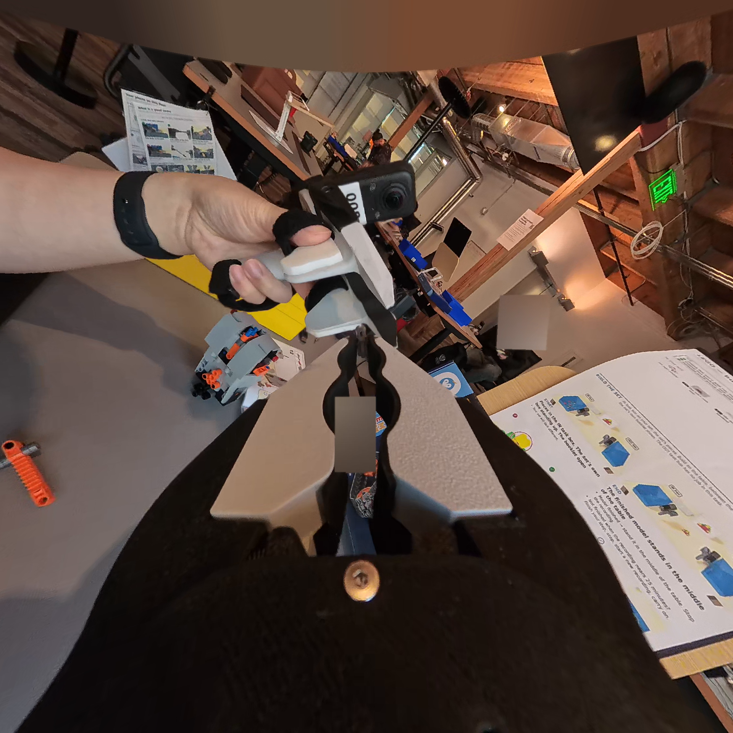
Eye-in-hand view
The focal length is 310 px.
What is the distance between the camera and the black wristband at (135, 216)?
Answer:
Its depth is about 237 mm.
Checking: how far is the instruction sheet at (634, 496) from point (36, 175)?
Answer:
I get 650 mm.
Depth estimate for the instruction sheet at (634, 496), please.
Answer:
Approximately 357 mm.
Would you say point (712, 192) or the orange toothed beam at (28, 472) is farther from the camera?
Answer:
point (712, 192)
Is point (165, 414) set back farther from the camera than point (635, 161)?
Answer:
no
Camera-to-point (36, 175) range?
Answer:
It's about 237 mm away.
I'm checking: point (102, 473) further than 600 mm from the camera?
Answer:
no
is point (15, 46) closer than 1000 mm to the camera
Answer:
no
